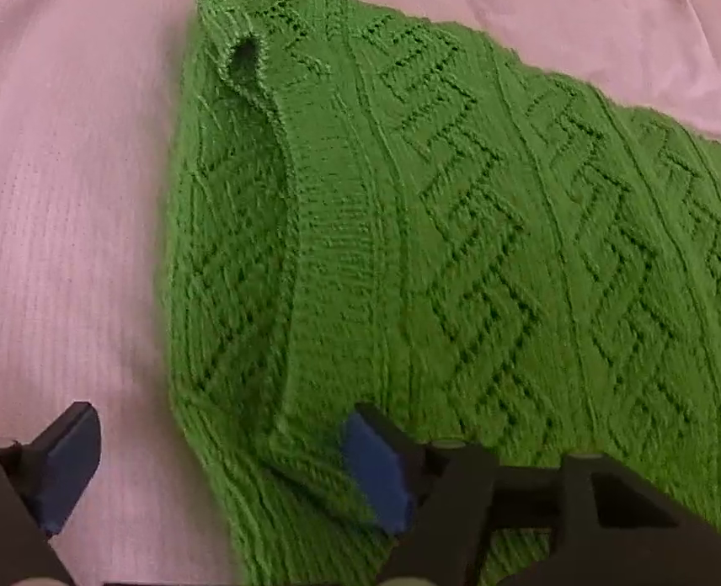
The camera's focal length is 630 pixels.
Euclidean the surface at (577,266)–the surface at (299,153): 11.4 cm
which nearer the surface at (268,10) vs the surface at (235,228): the surface at (235,228)
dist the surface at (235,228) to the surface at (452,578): 15.0 cm
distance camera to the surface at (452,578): 6.8 cm
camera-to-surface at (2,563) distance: 5.9 cm
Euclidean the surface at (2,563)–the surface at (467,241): 18.9 cm
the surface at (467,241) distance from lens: 22.4 cm
